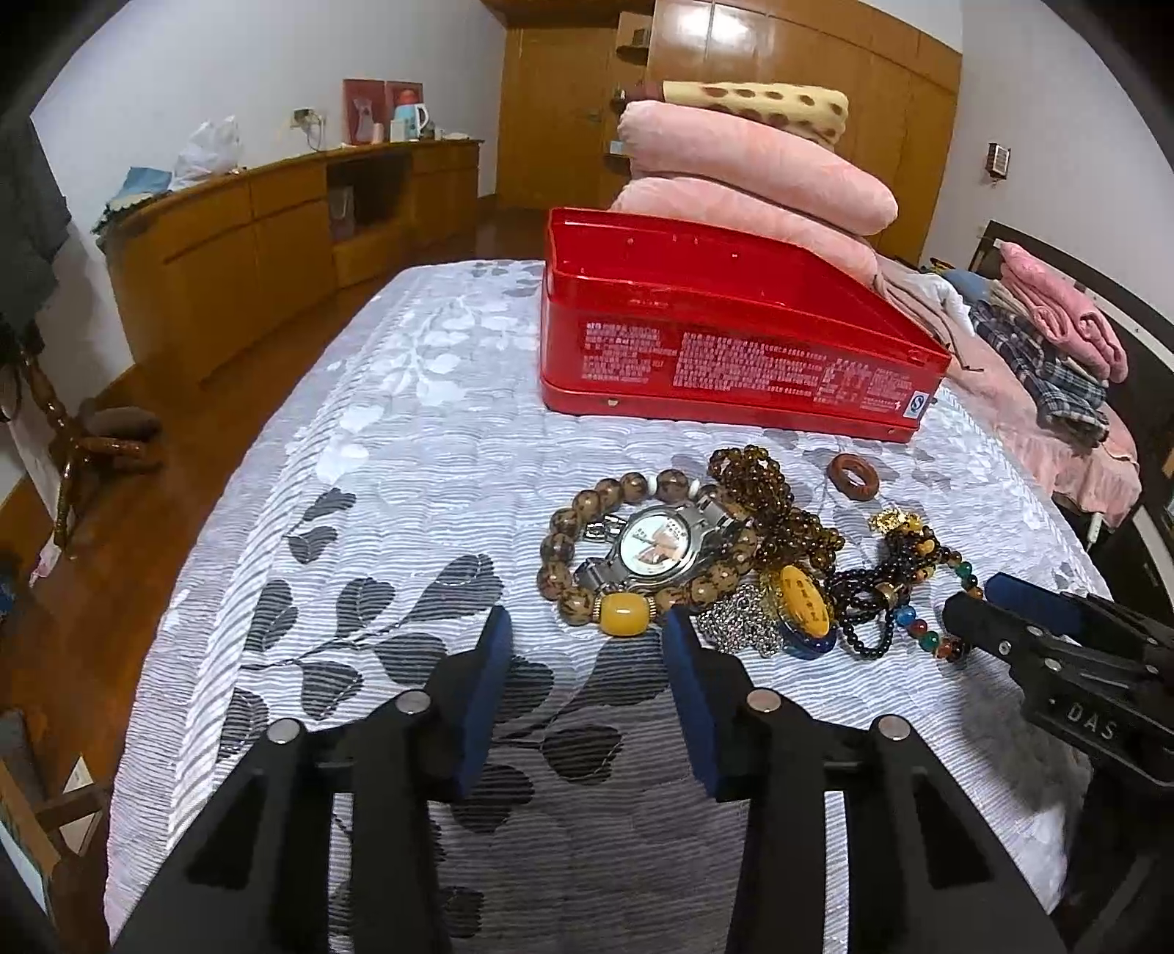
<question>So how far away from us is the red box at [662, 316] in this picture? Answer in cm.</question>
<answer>18.1 centimeters.</answer>
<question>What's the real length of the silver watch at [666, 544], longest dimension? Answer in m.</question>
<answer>0.054 meters.</answer>
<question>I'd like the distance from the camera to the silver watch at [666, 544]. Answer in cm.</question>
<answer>14.4 centimeters.</answer>
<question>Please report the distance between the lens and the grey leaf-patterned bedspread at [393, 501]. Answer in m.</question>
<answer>0.162 meters.</answer>
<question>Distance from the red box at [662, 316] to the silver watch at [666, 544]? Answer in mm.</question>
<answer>100 millimeters.</answer>
